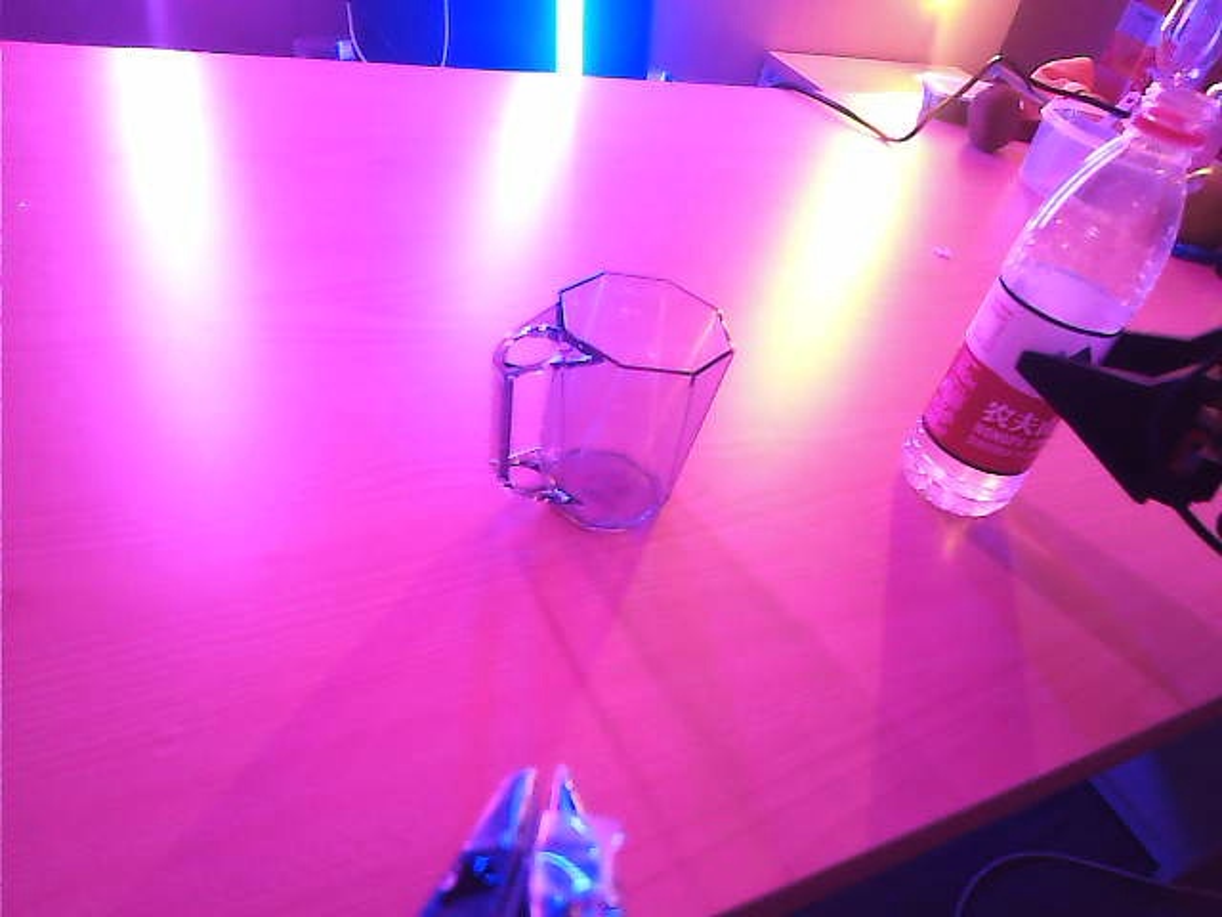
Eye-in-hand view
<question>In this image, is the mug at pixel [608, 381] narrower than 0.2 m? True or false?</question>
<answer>true</answer>
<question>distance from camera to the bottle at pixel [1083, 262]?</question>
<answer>0.403 m</answer>
